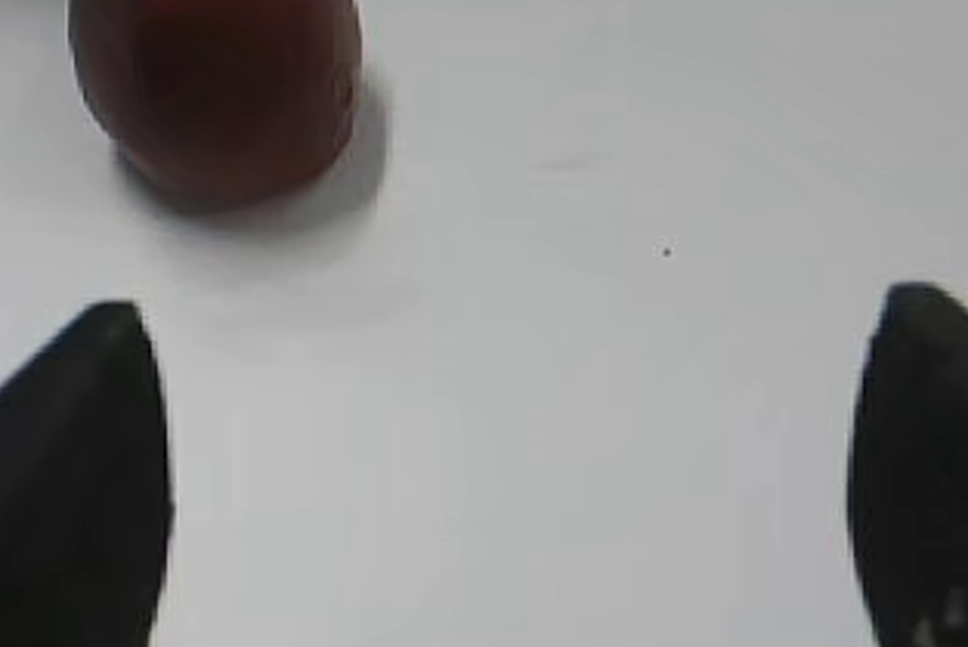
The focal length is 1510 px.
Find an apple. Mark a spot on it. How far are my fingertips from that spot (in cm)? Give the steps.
Where the fingertips would meet: at (521, 423), depth ≈ 12.1 cm
Apple: at (214, 38), depth ≈ 36.7 cm
Ahead = object depth - fingertip depth = 36.7 - 12.1 = 24.6 cm
Right of the fingertips ≈ -7.6 cm
Down from the fingertips ≈ -4.1 cm
Straight-line distance = √(ahead² + right² + down²) = √(24.6² + (-7.6)² + (-4.1)²) = 26.1 cm
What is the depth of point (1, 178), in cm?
42.5
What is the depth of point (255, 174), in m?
0.392
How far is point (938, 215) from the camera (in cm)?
40.8
